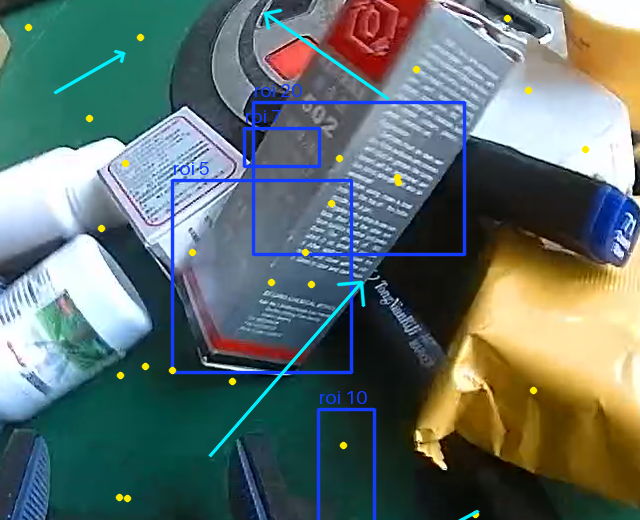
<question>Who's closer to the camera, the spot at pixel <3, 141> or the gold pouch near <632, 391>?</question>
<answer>The gold pouch near <632, 391>.</answer>
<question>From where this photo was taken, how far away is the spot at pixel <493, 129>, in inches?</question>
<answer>5.8 inches.</answer>
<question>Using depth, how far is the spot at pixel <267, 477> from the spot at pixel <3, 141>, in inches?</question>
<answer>10.2 inches.</answer>
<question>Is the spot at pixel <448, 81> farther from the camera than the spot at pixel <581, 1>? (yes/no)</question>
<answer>No.</answer>
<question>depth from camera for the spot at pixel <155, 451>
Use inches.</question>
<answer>5.7 inches.</answer>
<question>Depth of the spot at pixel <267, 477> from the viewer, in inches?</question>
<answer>3.7 inches.</answer>
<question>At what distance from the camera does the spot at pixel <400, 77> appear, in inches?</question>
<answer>4.1 inches.</answer>
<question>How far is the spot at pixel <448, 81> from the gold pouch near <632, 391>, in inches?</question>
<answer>2.4 inches.</answer>
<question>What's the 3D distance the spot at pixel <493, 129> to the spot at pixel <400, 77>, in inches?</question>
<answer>2.0 inches.</answer>
